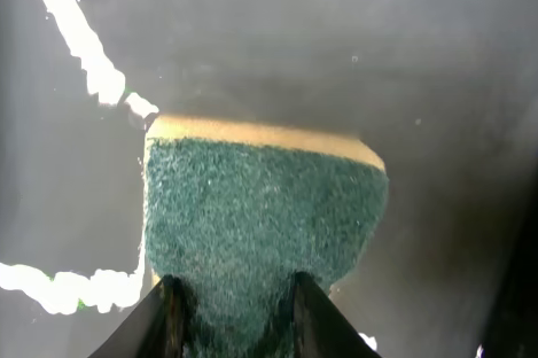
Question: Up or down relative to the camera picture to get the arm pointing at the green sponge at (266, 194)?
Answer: Up.

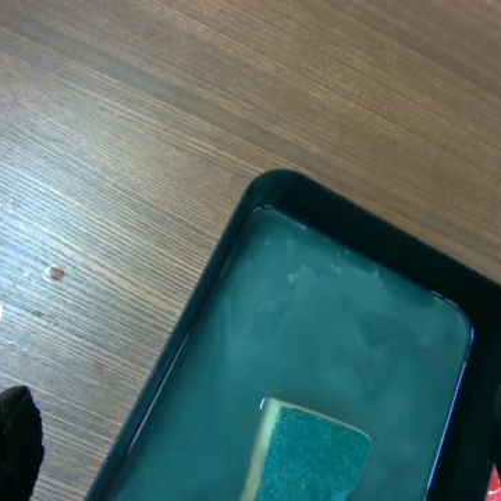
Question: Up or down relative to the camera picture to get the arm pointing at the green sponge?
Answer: Down.

